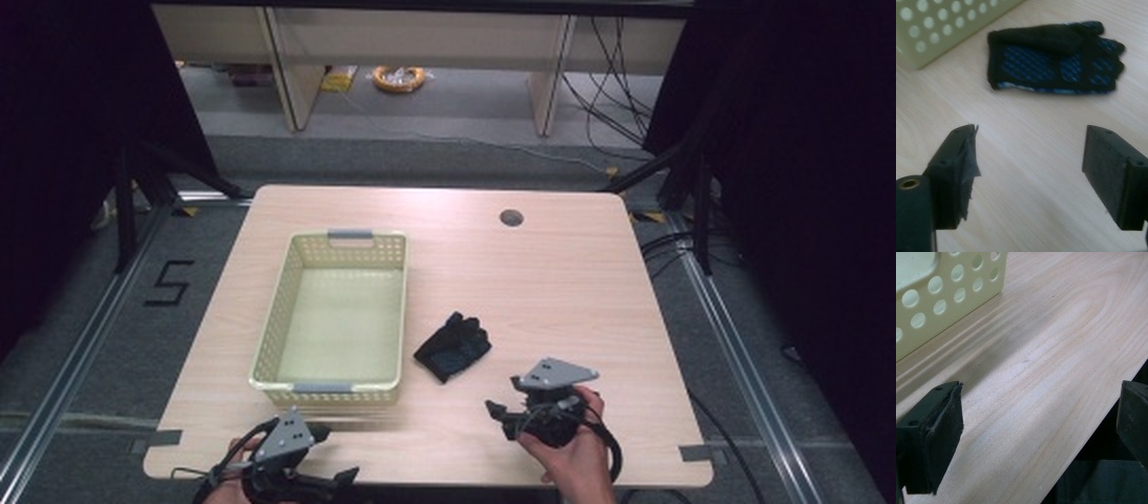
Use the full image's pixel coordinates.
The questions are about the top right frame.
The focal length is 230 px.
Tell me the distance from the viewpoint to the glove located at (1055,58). 20.2 centimetres
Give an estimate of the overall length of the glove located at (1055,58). 11.6 centimetres
